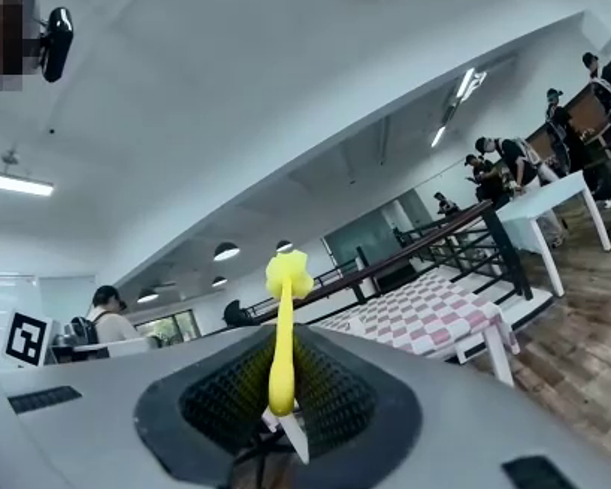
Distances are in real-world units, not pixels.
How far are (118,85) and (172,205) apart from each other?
4.247 ft

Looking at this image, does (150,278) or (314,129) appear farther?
(150,278)

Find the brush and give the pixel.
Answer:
[284,332]

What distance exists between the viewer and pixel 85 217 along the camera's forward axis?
2263mm

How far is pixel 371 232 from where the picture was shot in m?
6.340

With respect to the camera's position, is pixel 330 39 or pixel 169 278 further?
pixel 169 278

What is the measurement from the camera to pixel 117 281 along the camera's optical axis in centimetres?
227.7

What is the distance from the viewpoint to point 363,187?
5.846 m

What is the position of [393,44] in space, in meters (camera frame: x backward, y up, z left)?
(-1.350, 1.600, -0.765)

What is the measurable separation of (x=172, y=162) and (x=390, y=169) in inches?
207.19

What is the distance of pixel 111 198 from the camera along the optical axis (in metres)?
2.305

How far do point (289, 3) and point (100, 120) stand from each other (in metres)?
2.161

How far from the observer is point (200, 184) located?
6.217 feet

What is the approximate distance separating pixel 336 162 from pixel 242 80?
3427 millimetres

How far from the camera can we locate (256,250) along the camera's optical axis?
6.730 meters

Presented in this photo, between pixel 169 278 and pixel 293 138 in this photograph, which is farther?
pixel 169 278

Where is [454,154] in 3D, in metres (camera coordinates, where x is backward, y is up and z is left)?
(-4.999, 2.201, -3.939)

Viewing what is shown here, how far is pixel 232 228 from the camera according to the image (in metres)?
5.215
